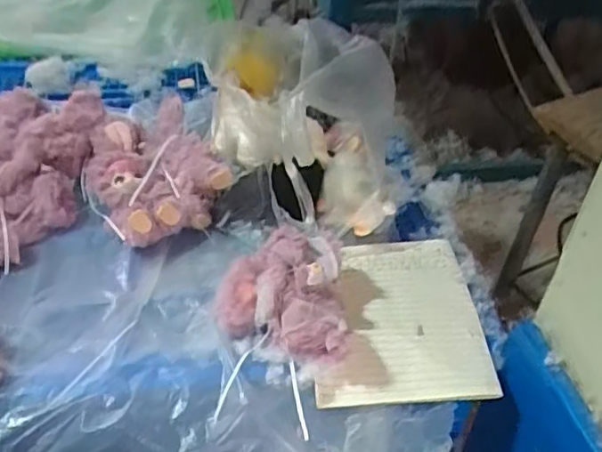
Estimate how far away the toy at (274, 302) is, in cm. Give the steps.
Edge pixels: (293, 226), (293, 359)
Actual size ≈ 12.7 cm
Size in pixels = 359 − 226 = 133 px
Focal length ≈ 640 px
Depth = focal length × actual size / size in pixels = 640 × 12.7 / 133 = 61.1 cm
